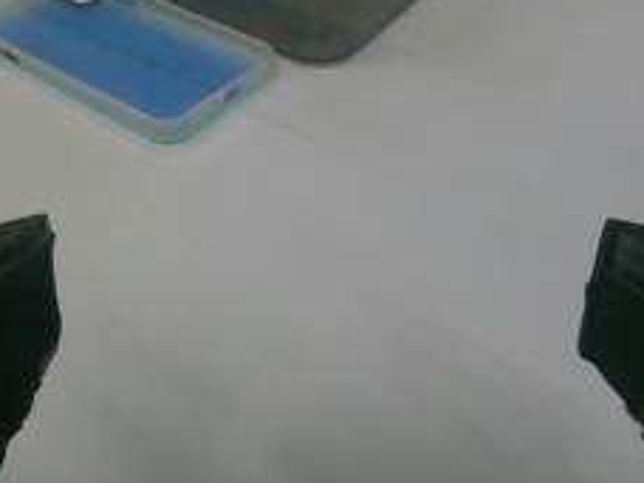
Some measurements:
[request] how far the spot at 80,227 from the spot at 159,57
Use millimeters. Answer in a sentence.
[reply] Between the spot at 80,227 and the spot at 159,57, the distance is 105 millimetres.
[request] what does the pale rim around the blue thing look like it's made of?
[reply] translucent plastic or rubber
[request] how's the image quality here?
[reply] it's a bit soft and grainy, with fairly dull lighting.
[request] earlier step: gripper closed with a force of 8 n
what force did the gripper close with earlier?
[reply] 8 n
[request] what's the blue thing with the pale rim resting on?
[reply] it's lying on a white surface.
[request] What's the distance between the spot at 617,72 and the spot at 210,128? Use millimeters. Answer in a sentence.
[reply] distance from the spot at 617,72 to the spot at 210,128 is roughly 183 millimetres
